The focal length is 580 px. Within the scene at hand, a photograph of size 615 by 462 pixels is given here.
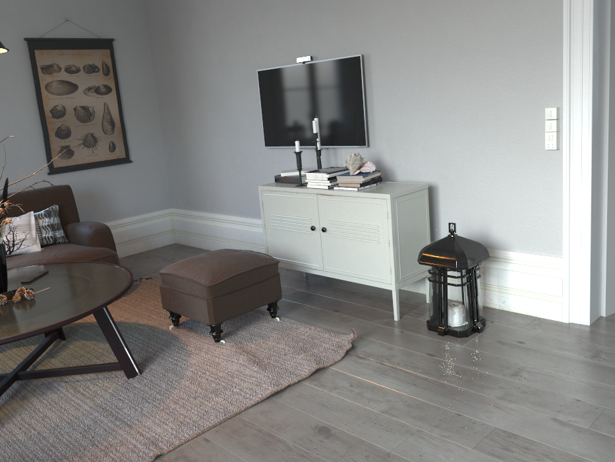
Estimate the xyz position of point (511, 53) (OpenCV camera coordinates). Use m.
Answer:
(1.10, -0.96, 3.14)

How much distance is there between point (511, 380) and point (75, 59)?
4393 millimetres

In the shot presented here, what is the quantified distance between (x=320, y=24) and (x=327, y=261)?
1.65 metres

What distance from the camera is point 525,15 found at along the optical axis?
3040 mm

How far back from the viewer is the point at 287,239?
13.1 ft

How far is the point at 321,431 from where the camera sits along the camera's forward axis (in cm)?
239

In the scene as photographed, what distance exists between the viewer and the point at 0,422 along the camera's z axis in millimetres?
2660

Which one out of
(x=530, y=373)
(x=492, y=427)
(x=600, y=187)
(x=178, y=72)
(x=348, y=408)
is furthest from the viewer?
(x=178, y=72)

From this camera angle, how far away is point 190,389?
2.81m

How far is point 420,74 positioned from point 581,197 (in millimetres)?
1197

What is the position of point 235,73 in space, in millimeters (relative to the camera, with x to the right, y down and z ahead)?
(-592, -1296, 4797)

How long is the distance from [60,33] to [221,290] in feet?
10.4

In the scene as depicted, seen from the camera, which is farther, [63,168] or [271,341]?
[63,168]

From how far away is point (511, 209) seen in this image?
334 cm

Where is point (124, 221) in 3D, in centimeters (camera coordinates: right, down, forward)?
(-175, -9, 558)

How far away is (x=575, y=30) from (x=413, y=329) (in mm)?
1762

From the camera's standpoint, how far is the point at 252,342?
10.8ft

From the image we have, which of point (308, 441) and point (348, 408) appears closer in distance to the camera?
point (308, 441)

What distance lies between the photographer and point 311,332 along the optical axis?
11.0ft

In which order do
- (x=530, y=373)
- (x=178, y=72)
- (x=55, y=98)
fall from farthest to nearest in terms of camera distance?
(x=178, y=72)
(x=55, y=98)
(x=530, y=373)

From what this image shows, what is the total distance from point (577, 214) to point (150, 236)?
4022 mm

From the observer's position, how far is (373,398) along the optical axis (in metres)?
2.61

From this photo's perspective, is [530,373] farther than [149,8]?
No
